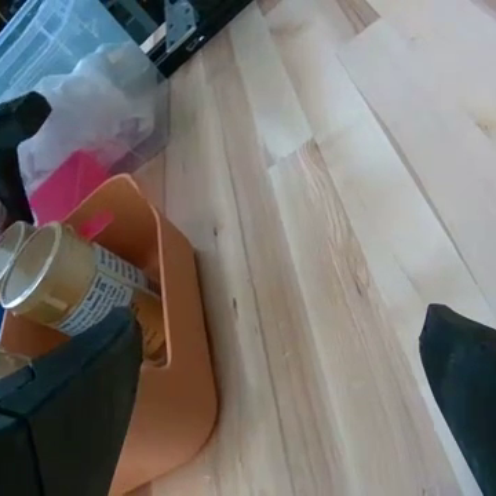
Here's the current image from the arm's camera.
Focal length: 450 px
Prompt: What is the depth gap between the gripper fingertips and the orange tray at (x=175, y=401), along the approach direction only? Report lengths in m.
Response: 0.098

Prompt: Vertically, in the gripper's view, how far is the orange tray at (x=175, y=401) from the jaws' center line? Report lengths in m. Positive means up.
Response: -0.099

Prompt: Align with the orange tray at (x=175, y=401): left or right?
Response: left

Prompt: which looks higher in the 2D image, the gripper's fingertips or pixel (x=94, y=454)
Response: the gripper's fingertips

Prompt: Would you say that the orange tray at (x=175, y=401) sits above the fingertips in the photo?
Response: no

